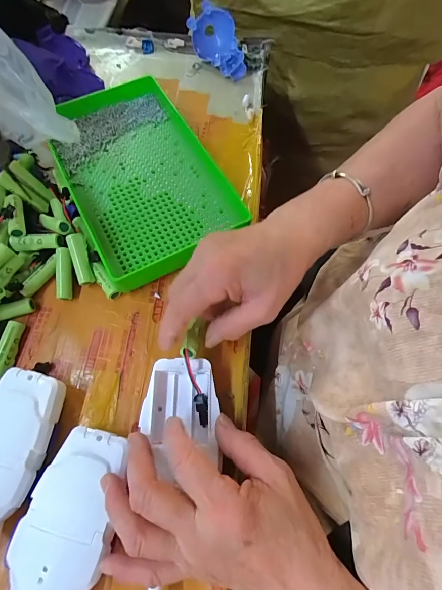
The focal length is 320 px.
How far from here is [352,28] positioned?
1.480 feet

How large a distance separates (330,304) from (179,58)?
1.437 ft

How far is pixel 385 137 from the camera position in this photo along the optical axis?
0.299m

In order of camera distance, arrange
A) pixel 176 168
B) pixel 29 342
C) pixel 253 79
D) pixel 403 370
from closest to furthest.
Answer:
1. pixel 403 370
2. pixel 29 342
3. pixel 176 168
4. pixel 253 79

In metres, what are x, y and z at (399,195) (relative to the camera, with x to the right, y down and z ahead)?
(0.158, -0.088, 0.283)

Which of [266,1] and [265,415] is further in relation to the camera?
[266,1]

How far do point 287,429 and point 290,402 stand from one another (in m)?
0.024

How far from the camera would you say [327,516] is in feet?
0.776

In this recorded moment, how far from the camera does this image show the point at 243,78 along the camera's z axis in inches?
17.76

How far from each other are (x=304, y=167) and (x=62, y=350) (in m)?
0.568

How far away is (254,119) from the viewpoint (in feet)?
1.366

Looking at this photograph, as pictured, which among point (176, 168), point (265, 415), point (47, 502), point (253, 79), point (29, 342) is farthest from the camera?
point (253, 79)

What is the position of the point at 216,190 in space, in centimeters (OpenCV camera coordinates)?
(-0.5, -11.3, 34.7)

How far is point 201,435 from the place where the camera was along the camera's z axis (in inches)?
10.14

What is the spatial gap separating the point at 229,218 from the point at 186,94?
0.710 ft

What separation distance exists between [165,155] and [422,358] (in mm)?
335

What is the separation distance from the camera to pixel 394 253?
0.661ft

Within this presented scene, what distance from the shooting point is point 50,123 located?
297 millimetres

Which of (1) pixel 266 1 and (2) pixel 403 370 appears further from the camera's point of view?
(1) pixel 266 1

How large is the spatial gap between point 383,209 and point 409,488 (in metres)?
0.217

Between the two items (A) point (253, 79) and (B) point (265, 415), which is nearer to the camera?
(B) point (265, 415)

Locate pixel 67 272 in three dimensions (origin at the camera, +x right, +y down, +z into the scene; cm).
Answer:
(-14.9, -2.2, 31.0)

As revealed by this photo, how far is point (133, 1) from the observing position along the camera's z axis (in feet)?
3.325
